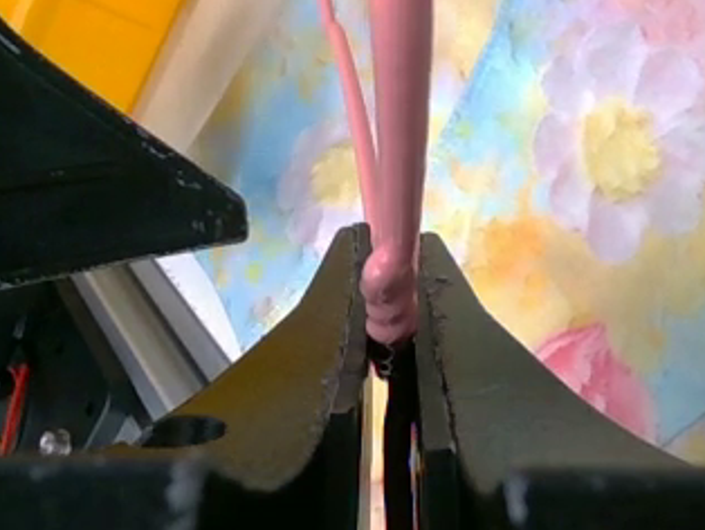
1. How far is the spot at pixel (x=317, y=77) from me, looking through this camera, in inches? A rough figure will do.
12
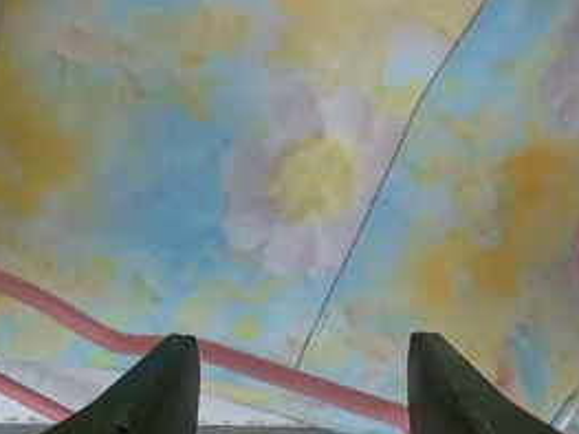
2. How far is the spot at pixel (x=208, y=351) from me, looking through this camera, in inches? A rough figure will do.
9
